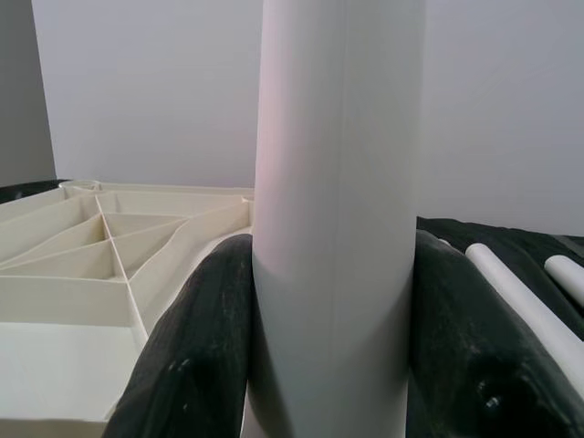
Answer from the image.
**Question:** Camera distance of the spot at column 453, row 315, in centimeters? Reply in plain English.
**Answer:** 6.1 centimetres from the camera.

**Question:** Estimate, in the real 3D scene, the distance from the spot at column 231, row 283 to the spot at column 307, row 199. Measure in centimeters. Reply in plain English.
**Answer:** Best guess: 2.2 centimetres.

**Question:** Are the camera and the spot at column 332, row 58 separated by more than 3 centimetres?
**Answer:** yes

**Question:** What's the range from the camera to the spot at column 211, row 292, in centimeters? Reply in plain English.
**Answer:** The camera is 6.6 centimetres from the spot at column 211, row 292.

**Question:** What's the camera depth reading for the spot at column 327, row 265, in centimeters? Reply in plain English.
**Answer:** Maybe 6.8 centimetres.

